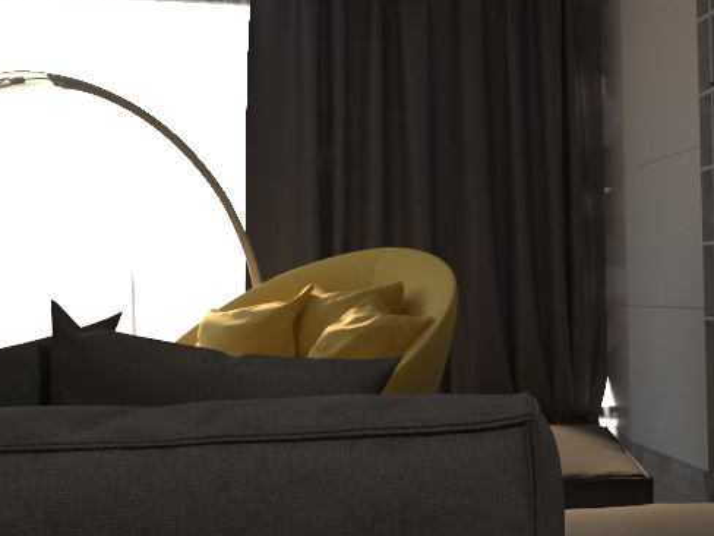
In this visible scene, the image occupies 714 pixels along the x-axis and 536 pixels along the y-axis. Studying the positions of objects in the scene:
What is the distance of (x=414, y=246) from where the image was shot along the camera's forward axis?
7.35m

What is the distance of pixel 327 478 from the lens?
1.49m

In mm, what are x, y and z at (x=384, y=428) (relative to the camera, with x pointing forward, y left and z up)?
(1504, -32, -183)

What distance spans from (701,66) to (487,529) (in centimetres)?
426

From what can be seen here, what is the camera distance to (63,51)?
7.40 m

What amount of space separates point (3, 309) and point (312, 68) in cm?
206

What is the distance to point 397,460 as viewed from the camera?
4.89 feet

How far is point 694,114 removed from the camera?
17.8ft

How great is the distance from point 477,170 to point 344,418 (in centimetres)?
592

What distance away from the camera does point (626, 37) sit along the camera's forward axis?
21.0ft

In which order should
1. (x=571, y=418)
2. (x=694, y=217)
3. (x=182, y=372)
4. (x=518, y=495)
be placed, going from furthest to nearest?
(x=571, y=418)
(x=694, y=217)
(x=182, y=372)
(x=518, y=495)

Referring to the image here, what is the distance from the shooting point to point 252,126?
720cm

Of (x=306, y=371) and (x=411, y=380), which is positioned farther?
(x=411, y=380)

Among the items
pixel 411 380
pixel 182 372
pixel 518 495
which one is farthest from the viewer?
pixel 411 380

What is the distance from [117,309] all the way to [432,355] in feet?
9.37

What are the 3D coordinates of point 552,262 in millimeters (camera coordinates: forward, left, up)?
(7485, -1129, 30)

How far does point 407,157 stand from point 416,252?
166cm

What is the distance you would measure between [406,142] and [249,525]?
5970 millimetres

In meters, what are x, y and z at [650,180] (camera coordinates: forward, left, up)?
(6.07, -1.39, 0.42)

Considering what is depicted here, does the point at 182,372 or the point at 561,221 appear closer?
the point at 182,372

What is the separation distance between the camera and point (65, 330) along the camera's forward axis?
185cm

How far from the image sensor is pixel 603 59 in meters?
7.43

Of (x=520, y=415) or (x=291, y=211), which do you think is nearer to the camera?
(x=520, y=415)
